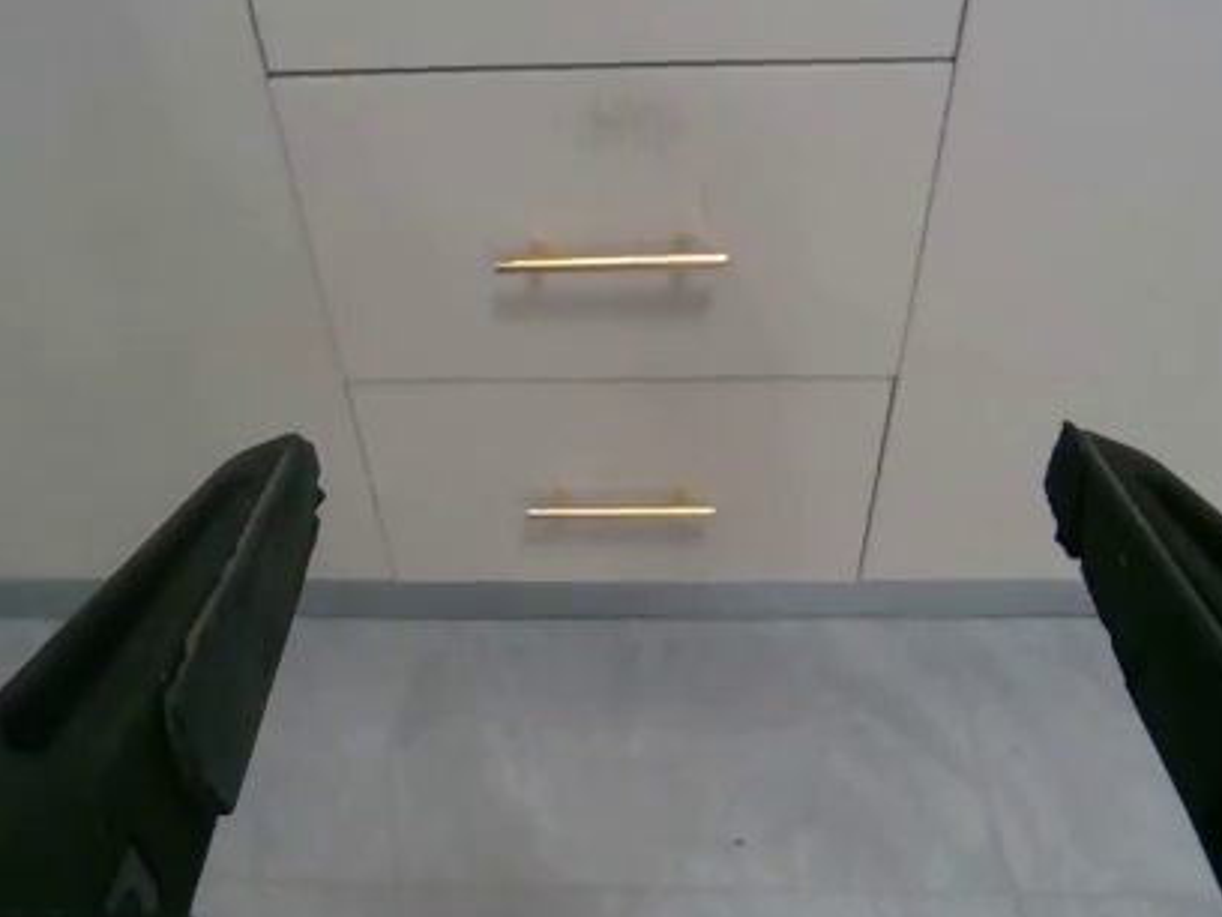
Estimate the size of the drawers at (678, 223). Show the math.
True span: about 40.8 cm
Opposite edges: (312, 223), (917, 223)
Span in the image = 917 - 312 = 605 px
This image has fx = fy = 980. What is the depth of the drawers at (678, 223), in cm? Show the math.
Distance = focal length * true span / span in the image = 980 * 40.8 / 605 = 66.1 cm
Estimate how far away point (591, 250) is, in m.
0.67
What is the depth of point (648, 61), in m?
0.58
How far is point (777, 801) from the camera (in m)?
0.79
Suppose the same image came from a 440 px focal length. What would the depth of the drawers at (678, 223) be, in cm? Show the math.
Distance = focal length * true span / span in the image = 440 * 40.8 / 605 = 29.7 cm
